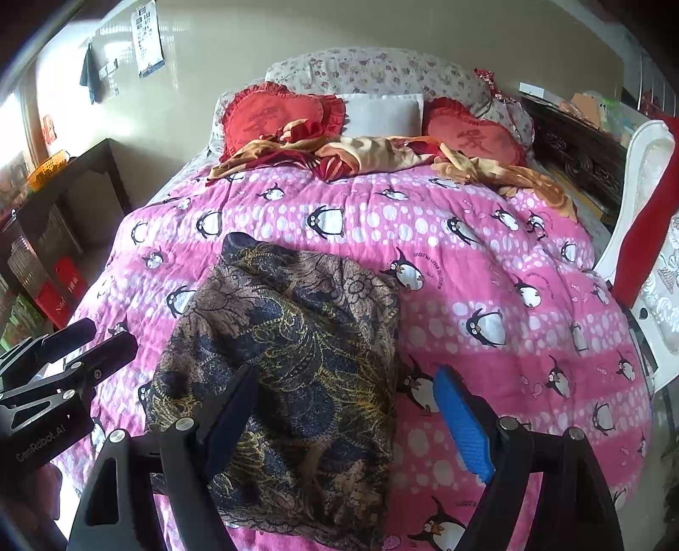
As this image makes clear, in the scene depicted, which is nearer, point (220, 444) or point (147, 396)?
point (220, 444)

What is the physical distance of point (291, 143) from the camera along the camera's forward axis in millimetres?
432

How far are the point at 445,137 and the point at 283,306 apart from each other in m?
0.858

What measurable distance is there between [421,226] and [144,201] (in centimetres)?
185.7

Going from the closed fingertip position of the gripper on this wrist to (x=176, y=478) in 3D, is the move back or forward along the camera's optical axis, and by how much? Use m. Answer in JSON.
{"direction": "back", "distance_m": 0.082}

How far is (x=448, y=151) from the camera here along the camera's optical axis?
0.451m

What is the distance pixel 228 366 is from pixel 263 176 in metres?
0.361

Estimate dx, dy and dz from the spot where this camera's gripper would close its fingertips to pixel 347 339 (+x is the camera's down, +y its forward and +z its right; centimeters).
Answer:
(-0.1, 10.0, 0.4)

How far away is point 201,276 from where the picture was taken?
0.331m

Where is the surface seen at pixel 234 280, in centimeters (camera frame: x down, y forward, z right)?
(-2.1, 26.3, -11.5)

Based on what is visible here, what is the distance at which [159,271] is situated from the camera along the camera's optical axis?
328mm

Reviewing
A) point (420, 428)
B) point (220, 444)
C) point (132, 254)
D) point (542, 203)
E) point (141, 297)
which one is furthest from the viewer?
point (542, 203)

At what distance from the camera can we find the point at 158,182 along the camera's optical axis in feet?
4.074

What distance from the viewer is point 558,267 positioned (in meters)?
0.319

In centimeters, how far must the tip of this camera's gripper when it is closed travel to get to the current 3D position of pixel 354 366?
8.7

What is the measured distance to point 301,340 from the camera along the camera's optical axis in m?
0.226

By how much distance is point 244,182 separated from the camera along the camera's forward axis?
41.9 cm

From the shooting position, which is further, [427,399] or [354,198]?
[354,198]

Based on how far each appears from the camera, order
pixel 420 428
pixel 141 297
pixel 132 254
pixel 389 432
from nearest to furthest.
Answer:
pixel 389 432 < pixel 420 428 < pixel 141 297 < pixel 132 254

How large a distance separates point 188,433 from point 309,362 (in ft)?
0.500

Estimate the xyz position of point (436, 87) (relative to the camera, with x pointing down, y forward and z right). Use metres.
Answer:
(-0.803, 0.696, 0.355)

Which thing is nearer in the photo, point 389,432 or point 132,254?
point 389,432

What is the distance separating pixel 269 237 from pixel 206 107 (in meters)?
1.247

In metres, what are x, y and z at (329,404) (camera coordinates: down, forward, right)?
(0.083, 0.195, -0.010)

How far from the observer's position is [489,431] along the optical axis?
6.8 cm

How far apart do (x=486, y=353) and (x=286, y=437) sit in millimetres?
214

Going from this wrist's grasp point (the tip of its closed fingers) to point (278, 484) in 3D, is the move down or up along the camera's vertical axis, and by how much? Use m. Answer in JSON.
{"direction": "down", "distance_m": 0.098}
